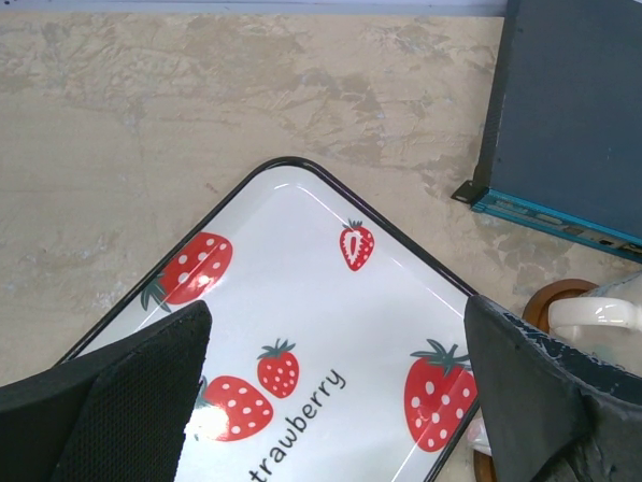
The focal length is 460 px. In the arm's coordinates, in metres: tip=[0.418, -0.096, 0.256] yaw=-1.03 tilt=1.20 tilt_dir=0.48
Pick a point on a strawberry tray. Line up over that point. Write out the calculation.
Strawberry tray: pixel (337, 400)
Spot straight below the gripper: (299, 364)
Error right in the picture ≈ 0.031 m
Error up in the picture ≈ -0.027 m
Picture right, in the arm's axes = (cos(yaw), sin(yaw)) = (cos(-1.03), sin(-1.03)) = (0.515, -0.857)
Picture up, in the arm's axes = (-sin(yaw), cos(yaw)) = (0.857, 0.515)
Move = error right · picture right + error up · picture up = 0.031 · (0.515, -0.857) + (-0.027) · (0.857, 0.515) = (-0.007, -0.040) m
Target = tip + move = (0.418, -0.096) + (-0.007, -0.040) = (0.411, -0.136) m
Length of the move = √((-0.007)² + (-0.040)²) = 0.041 m
Already lined up (within 0.02 m)? 0.041 ≥ 0.02, so no
